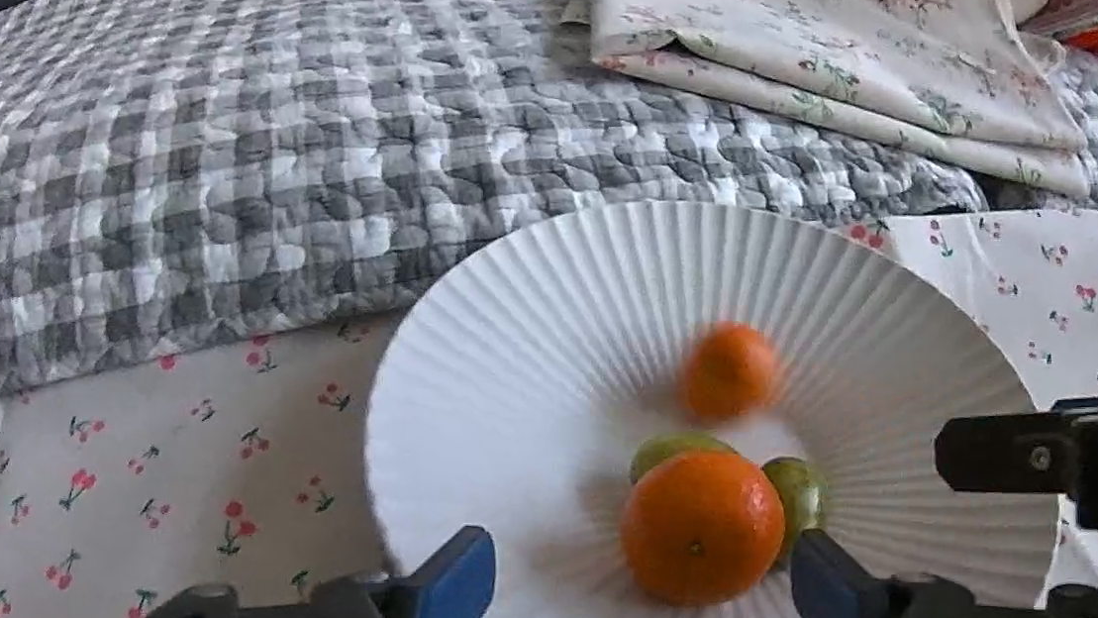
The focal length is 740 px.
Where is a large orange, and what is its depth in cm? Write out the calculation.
Position in the image: (705, 518)
Edge pixels: (621, 528), (784, 528)
Span in pixels = 784 - 621 = 163 px
Physical span ≈ 4.2 cm
Depth = focal length * physical span / span in pixels = 740 * 4.2 / 163 = 19.1 cm
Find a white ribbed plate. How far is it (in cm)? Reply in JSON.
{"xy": [518, 388], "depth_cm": 23.8}
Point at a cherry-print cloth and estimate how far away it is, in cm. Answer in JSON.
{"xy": [23, 527], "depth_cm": 19.2}
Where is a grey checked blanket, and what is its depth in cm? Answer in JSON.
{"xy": [155, 160], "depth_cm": 25.6}
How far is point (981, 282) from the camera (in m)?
0.33
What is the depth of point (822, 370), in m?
0.27
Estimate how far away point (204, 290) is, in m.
0.25
